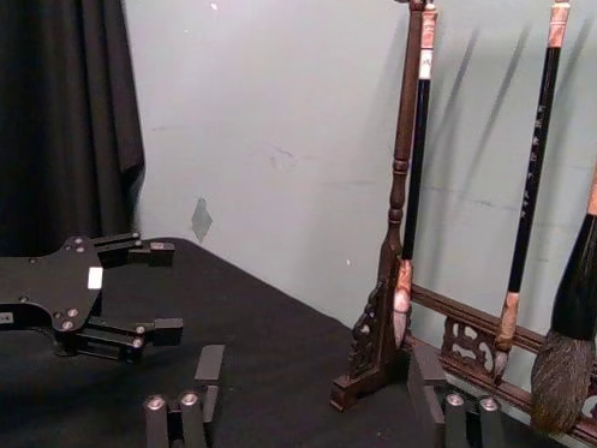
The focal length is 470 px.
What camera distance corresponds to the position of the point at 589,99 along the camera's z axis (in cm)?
32.0

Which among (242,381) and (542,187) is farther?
(242,381)

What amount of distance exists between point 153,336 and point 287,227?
0.32 metres

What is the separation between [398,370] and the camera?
17.13 inches

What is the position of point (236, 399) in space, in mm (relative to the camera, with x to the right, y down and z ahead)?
(-53, 149, 406)

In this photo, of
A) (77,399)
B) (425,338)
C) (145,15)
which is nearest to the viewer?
(77,399)

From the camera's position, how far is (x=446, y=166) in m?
0.41

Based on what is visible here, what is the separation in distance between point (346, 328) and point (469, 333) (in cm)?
18.6

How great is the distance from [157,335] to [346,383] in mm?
172

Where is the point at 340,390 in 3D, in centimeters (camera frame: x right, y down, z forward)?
(3.5, 13.8, 39.5)

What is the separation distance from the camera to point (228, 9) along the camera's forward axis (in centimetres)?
62.8

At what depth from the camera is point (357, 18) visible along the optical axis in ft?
1.52

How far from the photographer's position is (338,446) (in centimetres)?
35.8

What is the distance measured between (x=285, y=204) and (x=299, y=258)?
0.07m

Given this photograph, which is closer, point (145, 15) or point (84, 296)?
point (84, 296)

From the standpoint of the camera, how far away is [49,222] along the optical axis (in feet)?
3.00

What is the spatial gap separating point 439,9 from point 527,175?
0.611 ft

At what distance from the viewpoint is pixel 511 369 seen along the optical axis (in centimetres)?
36.1

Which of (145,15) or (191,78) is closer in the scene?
(191,78)

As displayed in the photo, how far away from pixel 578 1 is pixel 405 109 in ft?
0.44

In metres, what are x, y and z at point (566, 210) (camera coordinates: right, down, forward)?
(0.195, -0.010, 0.343)

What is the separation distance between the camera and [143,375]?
0.43m

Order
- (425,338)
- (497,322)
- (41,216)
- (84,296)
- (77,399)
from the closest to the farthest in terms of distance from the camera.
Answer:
(84,296) < (497,322) < (77,399) < (425,338) < (41,216)
